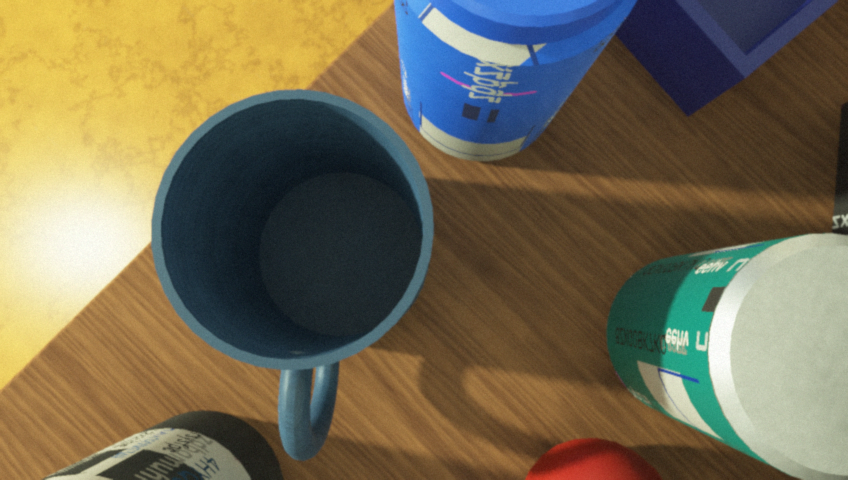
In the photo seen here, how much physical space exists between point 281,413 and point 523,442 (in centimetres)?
13.5

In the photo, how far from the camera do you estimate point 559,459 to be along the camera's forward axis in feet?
0.803

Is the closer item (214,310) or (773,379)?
(773,379)

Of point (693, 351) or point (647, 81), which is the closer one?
point (693, 351)

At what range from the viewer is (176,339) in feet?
0.937

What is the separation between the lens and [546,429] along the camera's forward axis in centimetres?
28.2

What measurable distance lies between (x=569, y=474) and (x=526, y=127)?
0.136 m

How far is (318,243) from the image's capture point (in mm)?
286

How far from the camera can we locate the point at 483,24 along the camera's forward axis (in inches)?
6.13

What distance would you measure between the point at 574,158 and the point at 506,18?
15.3 centimetres

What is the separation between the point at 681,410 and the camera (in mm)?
218

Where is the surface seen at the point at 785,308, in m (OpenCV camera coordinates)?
(0.106, 0.020, 0.178)

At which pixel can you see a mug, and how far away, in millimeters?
(293,242), 286 millimeters

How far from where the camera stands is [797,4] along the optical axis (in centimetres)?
29.9

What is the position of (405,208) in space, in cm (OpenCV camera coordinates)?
(-0.9, -1.5, 28.8)

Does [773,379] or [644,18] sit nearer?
[773,379]

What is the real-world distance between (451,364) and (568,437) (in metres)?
0.063

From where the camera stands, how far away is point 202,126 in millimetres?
181
